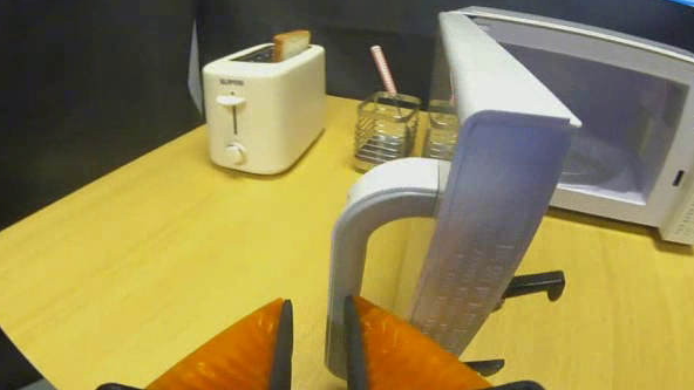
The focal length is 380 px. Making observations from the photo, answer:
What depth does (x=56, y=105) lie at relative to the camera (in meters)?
0.592

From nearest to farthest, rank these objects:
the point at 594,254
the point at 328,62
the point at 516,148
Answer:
the point at 516,148, the point at 594,254, the point at 328,62

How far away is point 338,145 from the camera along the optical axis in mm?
609

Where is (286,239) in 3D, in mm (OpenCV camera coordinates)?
(-64, 56, 407)

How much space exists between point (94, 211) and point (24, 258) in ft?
0.426

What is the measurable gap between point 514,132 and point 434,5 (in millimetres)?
718

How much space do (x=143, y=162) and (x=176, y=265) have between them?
29.2 cm

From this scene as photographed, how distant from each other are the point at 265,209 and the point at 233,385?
1.238 ft

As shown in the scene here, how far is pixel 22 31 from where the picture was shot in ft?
1.483

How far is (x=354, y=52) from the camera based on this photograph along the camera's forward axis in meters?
0.781

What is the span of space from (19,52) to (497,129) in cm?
79.1

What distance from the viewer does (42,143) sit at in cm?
59.1

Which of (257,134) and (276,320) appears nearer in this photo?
(276,320)

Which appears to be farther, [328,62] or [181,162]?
[328,62]

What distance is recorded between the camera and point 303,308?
1.053ft

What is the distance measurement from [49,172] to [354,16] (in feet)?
2.497

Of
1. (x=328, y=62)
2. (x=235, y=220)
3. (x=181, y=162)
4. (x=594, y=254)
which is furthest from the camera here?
(x=328, y=62)

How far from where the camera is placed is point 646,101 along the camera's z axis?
35.8 cm

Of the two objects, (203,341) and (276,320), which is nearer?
(276,320)

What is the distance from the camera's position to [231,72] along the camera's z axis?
0.420 meters

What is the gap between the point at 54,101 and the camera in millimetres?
583

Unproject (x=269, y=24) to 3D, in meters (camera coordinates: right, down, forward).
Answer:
(-0.181, -0.462, 0.810)

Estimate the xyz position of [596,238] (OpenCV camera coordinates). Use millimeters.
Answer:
(287, 66, 375)
